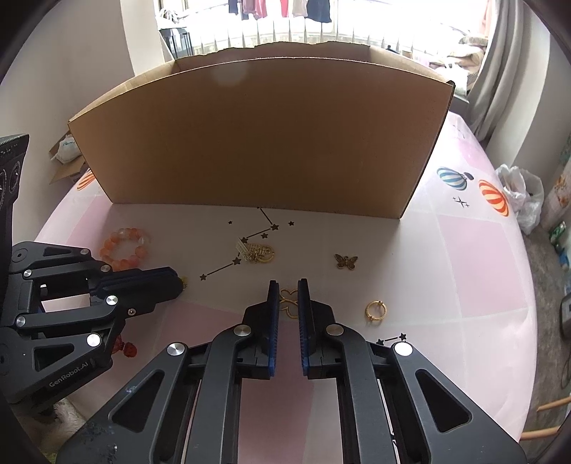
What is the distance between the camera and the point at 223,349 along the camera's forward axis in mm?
69

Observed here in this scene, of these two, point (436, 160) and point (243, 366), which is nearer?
point (243, 366)

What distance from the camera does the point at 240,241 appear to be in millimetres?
165

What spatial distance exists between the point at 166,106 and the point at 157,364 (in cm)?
14.6

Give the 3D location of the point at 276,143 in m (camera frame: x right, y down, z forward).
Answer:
(-0.009, -0.059, 0.132)

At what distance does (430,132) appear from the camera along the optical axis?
104 millimetres

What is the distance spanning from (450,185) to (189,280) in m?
0.283

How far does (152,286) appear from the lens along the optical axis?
0.383 ft

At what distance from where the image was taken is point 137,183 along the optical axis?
176 mm

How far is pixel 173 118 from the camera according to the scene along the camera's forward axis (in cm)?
11.9

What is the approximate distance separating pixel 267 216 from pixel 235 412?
0.146m

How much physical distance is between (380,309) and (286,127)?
0.131 m

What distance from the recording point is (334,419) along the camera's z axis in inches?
3.72

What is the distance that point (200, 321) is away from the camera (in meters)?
0.131

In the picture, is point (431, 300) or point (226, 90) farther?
point (431, 300)

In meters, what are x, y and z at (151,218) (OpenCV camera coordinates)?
(-0.136, -0.017, 0.185)

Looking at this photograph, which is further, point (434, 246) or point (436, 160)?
point (436, 160)

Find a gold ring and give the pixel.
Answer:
[375,311]
